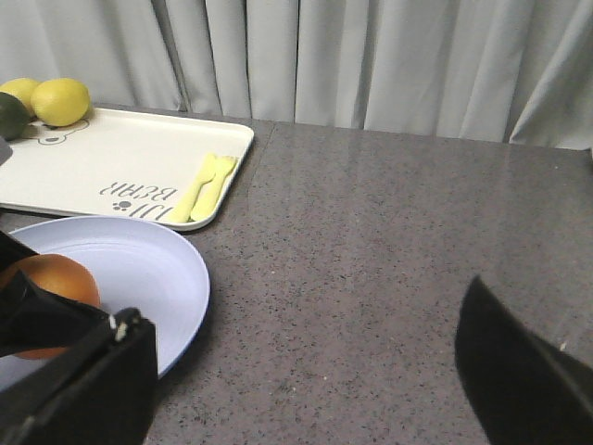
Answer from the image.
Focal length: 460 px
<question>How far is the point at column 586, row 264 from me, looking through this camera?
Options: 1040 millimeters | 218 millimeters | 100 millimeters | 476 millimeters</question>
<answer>476 millimeters</answer>
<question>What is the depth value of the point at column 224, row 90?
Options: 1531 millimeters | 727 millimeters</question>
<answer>727 millimeters</answer>
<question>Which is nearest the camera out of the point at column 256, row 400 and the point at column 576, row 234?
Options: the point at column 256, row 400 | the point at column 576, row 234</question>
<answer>the point at column 256, row 400</answer>
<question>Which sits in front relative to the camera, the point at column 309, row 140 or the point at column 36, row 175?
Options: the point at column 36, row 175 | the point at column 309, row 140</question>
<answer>the point at column 36, row 175</answer>
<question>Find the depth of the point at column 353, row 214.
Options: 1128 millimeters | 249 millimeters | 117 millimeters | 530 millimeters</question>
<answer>530 millimeters</answer>
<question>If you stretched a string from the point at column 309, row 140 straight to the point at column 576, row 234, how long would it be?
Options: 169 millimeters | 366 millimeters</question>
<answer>366 millimeters</answer>
